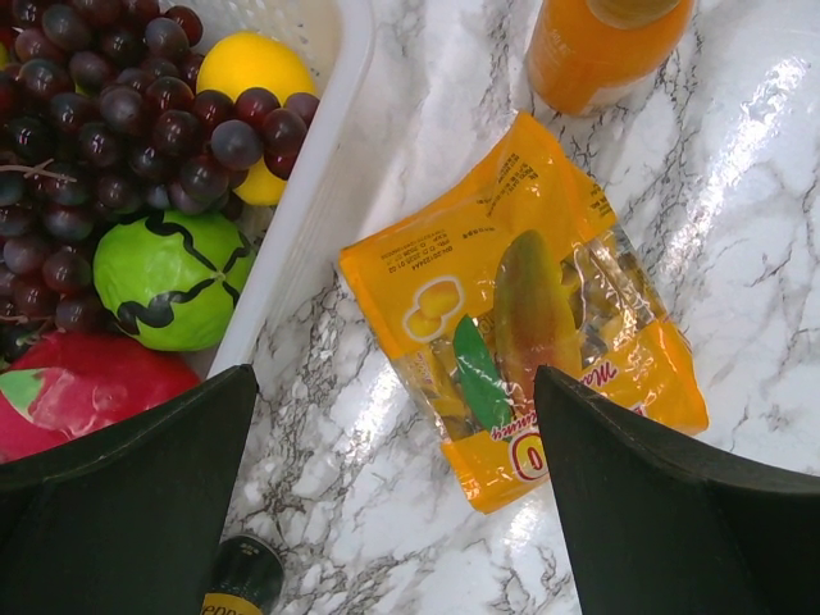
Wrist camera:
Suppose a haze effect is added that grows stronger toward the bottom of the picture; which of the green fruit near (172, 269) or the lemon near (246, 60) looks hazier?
the green fruit
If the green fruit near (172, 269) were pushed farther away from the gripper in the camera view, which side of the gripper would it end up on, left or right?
left
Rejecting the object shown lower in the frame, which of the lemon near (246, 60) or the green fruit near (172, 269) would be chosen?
the lemon
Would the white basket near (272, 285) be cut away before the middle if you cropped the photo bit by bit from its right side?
no
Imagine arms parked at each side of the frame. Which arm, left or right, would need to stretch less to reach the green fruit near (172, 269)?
left
